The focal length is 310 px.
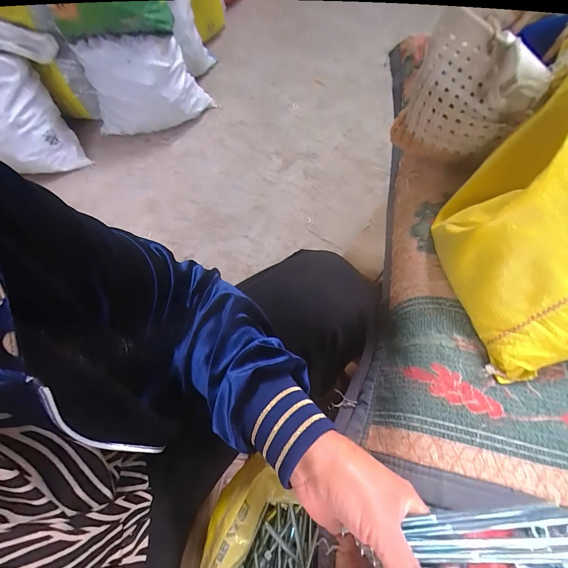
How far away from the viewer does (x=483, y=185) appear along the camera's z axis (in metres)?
0.35

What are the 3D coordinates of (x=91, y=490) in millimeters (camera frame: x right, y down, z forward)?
(-143, 154, 234)

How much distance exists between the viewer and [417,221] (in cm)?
40.3

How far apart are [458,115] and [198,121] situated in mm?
1007

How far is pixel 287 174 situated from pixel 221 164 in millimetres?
266

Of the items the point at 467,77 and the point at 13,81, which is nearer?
the point at 467,77

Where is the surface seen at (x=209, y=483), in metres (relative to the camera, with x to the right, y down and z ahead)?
(-0.101, 0.271, 0.427)

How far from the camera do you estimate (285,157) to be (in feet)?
3.63

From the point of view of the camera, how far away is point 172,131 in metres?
1.12

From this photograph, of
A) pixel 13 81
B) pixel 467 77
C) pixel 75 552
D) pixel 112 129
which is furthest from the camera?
pixel 112 129

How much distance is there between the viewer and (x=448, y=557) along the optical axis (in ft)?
0.69

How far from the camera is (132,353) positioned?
0.26 metres

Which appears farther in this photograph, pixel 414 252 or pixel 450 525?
pixel 414 252

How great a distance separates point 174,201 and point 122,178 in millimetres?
201

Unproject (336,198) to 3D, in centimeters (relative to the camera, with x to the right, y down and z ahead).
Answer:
(18.4, -29.9, 110.5)

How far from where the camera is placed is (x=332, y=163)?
1.09m

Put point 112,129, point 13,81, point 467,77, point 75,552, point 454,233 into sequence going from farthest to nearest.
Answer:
point 112,129, point 13,81, point 467,77, point 454,233, point 75,552

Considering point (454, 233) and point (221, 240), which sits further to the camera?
point (221, 240)

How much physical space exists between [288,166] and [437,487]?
102.9cm

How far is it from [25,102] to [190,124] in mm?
481

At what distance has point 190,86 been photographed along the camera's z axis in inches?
41.46

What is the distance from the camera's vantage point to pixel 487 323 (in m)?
0.31
